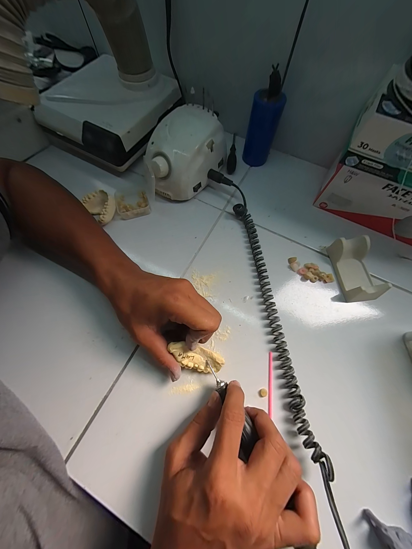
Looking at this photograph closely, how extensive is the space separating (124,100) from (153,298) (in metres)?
0.348

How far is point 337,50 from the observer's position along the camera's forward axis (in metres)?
0.322

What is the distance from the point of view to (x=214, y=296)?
0.282 m

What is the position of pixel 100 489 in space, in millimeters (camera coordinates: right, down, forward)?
(-114, 233, 204)

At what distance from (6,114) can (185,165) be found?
0.307m

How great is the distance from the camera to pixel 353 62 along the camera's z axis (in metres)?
0.357

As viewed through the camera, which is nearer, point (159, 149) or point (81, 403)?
point (81, 403)

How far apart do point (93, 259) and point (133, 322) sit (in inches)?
3.73

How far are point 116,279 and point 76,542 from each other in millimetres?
308

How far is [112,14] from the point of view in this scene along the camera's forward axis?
23.0cm

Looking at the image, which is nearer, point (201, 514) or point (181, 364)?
point (201, 514)

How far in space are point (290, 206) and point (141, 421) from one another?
39.3 cm

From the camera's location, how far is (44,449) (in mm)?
192

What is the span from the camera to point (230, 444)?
163 millimetres

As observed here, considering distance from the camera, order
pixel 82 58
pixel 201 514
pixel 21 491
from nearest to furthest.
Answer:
pixel 201 514
pixel 21 491
pixel 82 58

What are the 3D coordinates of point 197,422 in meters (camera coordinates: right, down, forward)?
(-0.009, 0.157, 0.200)

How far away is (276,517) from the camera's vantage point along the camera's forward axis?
0.155 m

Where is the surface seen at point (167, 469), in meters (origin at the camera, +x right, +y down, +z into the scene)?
(-0.036, 0.185, 0.178)

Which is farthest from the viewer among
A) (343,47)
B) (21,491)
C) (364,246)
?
(343,47)

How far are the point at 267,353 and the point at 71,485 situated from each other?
0.267 metres

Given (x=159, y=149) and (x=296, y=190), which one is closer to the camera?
(x=159, y=149)

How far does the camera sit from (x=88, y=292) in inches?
10.91

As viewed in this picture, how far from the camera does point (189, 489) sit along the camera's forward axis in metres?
0.157
